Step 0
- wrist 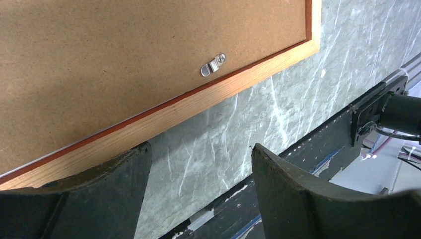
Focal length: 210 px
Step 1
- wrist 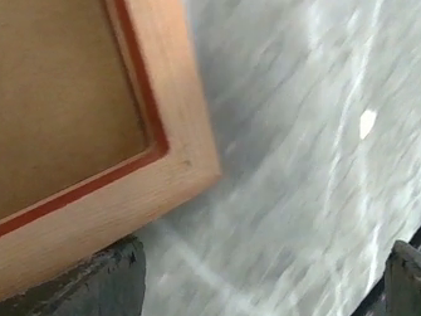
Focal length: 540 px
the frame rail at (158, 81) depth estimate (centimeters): 14.4
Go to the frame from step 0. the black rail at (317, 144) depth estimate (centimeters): 30.2
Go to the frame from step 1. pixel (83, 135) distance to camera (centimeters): 14.2
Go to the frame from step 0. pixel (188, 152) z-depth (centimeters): 17.5
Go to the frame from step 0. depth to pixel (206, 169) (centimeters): 19.2
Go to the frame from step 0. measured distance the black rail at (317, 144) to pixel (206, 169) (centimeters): 19.2
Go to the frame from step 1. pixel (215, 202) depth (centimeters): 17.3
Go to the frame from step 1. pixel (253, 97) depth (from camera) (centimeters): 17.4
